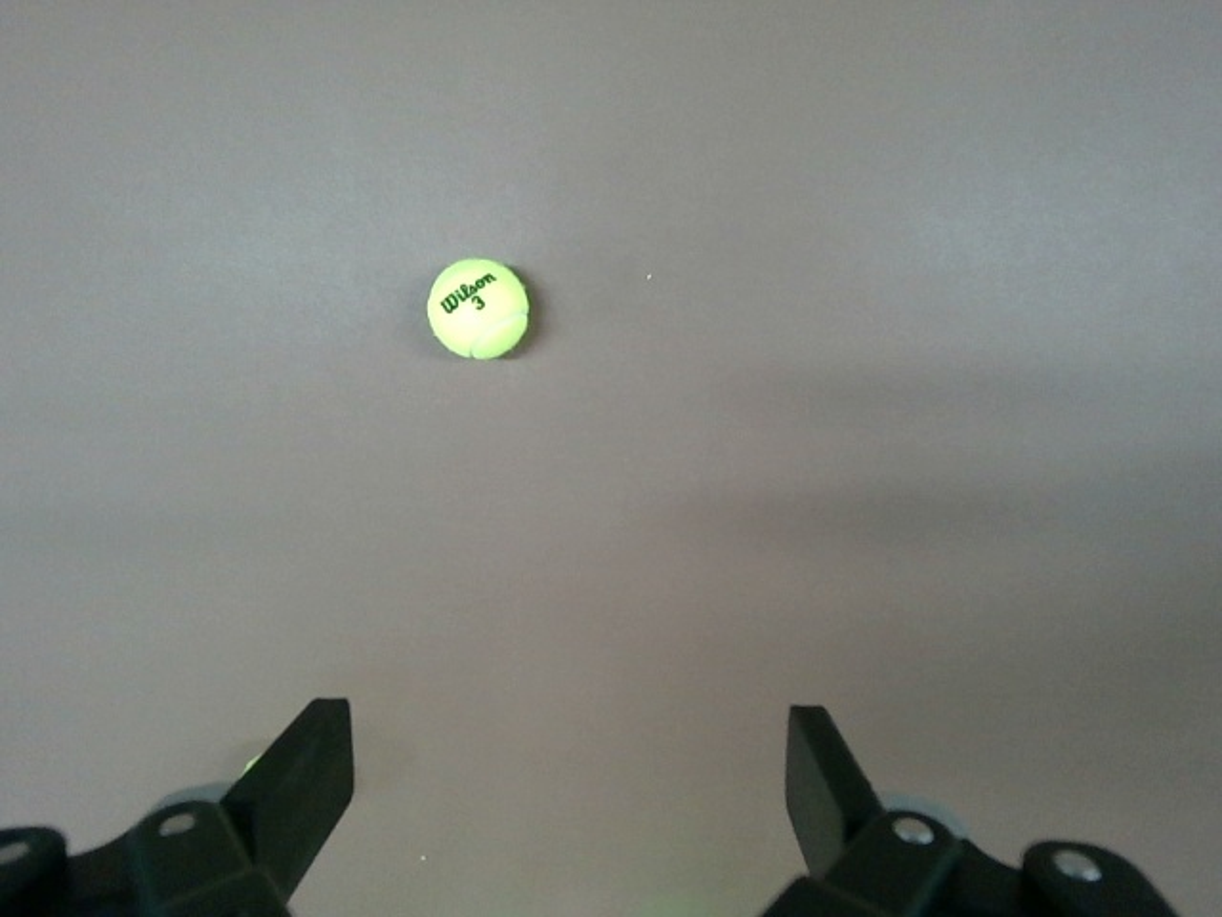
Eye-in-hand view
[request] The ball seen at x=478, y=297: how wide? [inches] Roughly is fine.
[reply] 3 inches.
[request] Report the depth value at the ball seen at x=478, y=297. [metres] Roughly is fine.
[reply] 0.49 metres.
